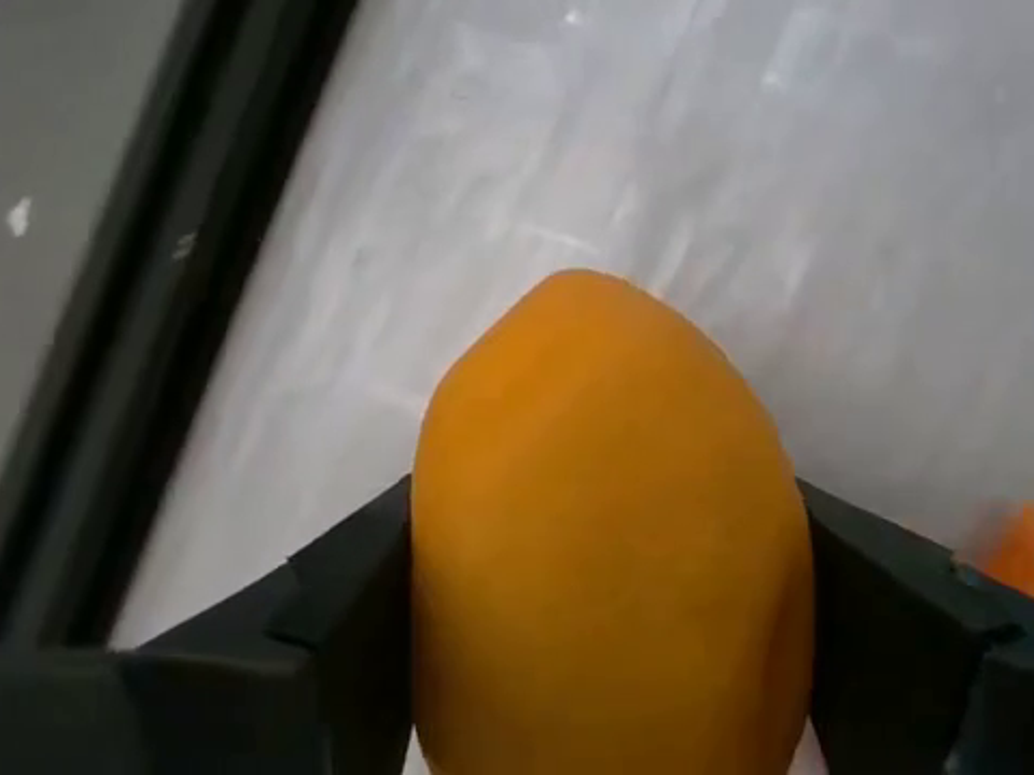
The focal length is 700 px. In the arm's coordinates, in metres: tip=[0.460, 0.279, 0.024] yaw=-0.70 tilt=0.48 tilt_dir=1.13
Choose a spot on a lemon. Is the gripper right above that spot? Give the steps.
Lemon: at (606, 541)
Where the gripper would land: (606, 515)
Offset right in the picture: about 0.001 m
Offset up in the picture: about 0.000 m
Picture right, in the arm's axes = (cos(yaw), sin(yaw)) = (cos(-0.70), sin(-0.70)) = (0.765, -0.644)
Picture up, in the arm's axes = (-sin(yaw), cos(yaw)) = (0.644, 0.765)
Move = offset right * picture right + offset up * picture up = 0.001 * (0.765, -0.644) + 0.000 * (0.644, 0.765) = (0.001, -0.001) m
Target = tip + move = (0.460, 0.279) + (0.001, -0.001) = (0.461, 0.278) m
Length of the move = sqrt(0.001^2 + (-0.001)^2) = 0.001 m
Lined up (within 0.02 m)? 0.001 < 0.02, so yes
